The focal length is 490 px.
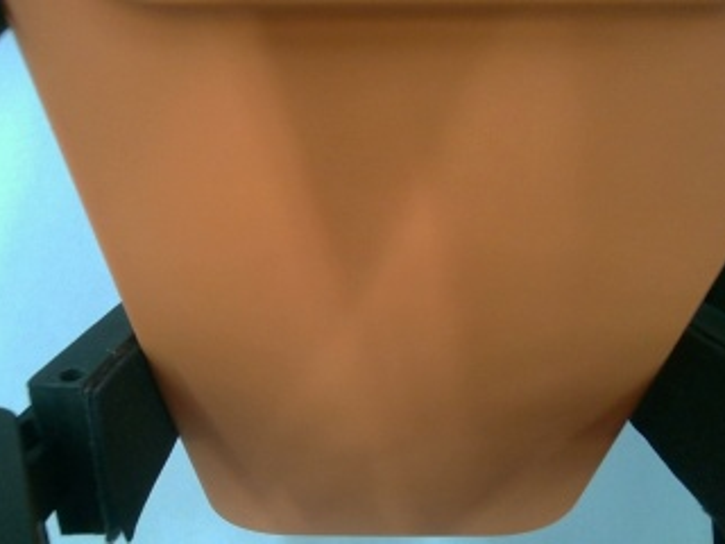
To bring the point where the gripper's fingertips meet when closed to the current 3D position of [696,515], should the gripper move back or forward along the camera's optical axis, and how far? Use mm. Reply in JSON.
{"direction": "forward", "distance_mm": 24}

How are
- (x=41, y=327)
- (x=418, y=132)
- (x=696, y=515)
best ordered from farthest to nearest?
(x=41, y=327) > (x=696, y=515) > (x=418, y=132)

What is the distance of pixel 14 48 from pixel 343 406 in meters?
0.212

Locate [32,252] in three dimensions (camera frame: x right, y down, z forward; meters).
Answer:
(-0.118, -0.007, 0.173)

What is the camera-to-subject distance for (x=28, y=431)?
60 millimetres

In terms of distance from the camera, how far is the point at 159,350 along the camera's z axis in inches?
2.52

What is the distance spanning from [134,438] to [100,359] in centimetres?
1.3

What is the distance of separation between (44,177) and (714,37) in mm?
202

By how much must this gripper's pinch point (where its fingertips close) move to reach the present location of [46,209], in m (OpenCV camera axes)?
(-0.122, -0.030, 0.062)

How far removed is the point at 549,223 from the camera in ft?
0.165

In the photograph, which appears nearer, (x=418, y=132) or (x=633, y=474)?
(x=418, y=132)

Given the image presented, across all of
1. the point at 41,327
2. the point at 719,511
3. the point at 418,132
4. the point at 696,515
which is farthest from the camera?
the point at 41,327

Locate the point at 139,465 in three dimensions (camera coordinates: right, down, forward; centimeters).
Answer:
(-3.2, 2.8, 6.9)

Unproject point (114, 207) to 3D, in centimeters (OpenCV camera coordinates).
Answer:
(-2.5, -0.7, 5.0)

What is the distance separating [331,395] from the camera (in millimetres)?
70

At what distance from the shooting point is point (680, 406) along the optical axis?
7.0 centimetres

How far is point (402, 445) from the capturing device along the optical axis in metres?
0.078

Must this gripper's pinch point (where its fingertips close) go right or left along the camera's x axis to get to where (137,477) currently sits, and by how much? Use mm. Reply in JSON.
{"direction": "left", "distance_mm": 39}

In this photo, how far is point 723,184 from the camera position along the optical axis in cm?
4.8

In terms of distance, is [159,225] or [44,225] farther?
[44,225]

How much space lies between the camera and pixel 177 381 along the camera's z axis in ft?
0.225

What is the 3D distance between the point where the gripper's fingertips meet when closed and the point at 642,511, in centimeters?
9.8

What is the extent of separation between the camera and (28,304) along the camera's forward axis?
6.64 inches

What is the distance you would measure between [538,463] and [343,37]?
2.88 inches

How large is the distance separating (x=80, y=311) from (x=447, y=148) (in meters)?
0.163

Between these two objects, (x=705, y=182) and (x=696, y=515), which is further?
(x=696, y=515)

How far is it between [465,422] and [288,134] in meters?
0.051
